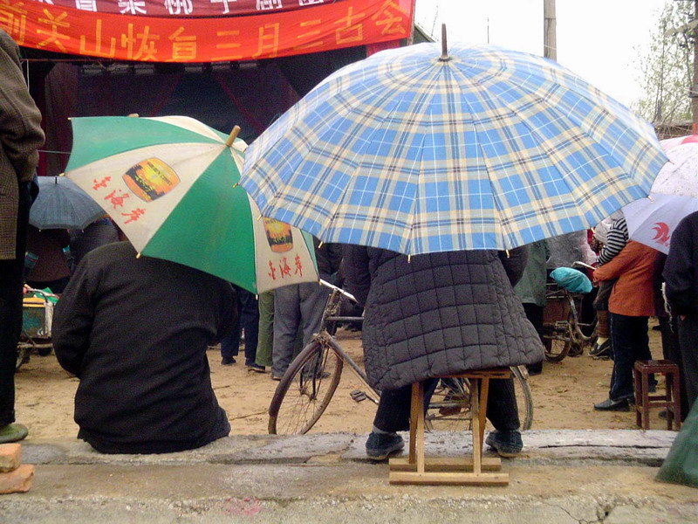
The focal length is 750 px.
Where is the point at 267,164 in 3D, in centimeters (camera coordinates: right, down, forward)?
(-31, -37, 285)

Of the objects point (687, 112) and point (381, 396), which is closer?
point (381, 396)

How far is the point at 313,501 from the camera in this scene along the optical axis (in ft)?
9.73

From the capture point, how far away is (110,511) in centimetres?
296

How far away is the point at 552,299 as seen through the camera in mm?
8516

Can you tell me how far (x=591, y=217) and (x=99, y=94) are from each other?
10058 mm

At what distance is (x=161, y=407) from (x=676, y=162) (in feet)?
10.1

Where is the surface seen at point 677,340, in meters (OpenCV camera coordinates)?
(2.41, 0.57, 5.48)

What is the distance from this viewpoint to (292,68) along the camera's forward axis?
10.9 m

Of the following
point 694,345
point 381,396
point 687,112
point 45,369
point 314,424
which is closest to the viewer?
point 381,396

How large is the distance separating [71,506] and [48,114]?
911 centimetres

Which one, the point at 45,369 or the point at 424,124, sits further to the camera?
the point at 45,369

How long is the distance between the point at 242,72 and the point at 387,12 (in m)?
3.20

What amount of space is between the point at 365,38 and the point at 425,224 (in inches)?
262

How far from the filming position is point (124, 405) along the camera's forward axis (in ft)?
10.8

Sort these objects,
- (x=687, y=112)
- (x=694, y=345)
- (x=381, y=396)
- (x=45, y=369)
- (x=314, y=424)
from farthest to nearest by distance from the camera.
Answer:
(x=687, y=112) → (x=45, y=369) → (x=314, y=424) → (x=694, y=345) → (x=381, y=396)

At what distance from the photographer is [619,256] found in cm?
617

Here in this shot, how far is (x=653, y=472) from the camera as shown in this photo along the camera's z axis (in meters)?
3.32

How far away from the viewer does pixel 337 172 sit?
2766 millimetres

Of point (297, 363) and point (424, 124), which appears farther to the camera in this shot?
point (297, 363)

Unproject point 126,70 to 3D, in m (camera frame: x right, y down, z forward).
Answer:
(-3.30, -2.85, 11.14)

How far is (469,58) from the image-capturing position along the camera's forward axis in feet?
9.37

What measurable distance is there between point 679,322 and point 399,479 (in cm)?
260
